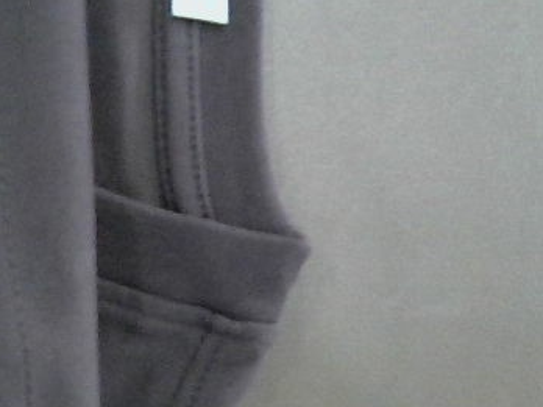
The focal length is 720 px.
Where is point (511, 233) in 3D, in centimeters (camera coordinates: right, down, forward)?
(5.7, 0.7, 17.6)

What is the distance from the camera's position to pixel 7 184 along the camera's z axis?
0.429 feet

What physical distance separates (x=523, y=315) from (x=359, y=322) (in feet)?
0.143

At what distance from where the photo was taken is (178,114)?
145 mm

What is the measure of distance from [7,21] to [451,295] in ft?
0.369

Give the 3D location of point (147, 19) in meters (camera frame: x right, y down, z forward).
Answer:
(-0.025, -0.036, 0.144)

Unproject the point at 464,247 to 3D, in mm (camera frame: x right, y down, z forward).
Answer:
(45, 10, 172)

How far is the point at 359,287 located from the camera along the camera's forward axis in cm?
16.2

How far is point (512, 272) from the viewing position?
0.176 metres

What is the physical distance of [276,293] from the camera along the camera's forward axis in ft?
0.495

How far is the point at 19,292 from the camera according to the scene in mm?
130

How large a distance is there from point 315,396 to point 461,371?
0.037 metres

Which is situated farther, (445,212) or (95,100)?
(445,212)

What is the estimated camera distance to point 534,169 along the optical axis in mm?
179

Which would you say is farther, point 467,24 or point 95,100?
point 467,24

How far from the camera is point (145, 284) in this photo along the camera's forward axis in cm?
14.2

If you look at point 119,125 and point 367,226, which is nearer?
point 119,125

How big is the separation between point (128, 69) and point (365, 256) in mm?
66

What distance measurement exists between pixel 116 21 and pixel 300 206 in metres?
0.054

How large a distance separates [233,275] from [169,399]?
1.12 inches

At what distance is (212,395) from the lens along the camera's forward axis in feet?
0.479
